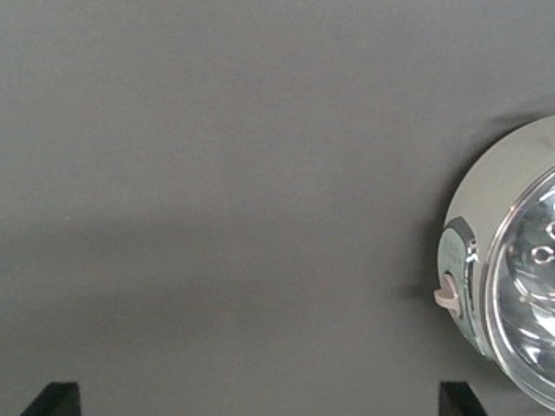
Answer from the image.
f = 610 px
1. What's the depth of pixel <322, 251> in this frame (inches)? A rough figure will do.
Approximately 24 in.
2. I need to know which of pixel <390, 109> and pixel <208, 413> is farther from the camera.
Pixel <208, 413>.
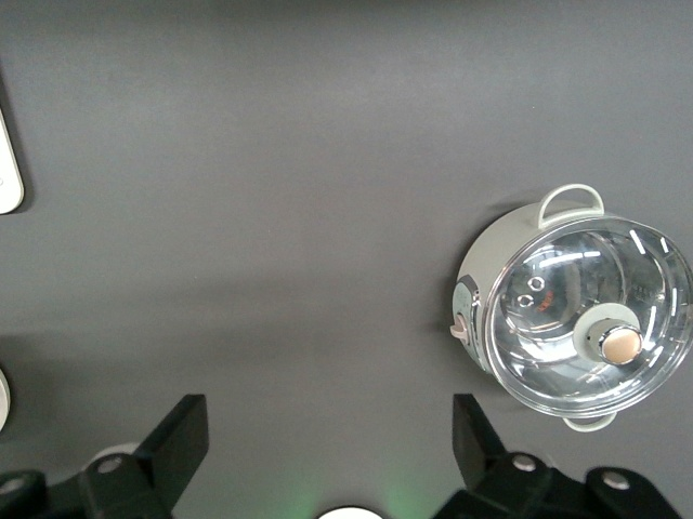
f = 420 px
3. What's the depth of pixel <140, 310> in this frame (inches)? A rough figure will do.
Approximately 24 in.
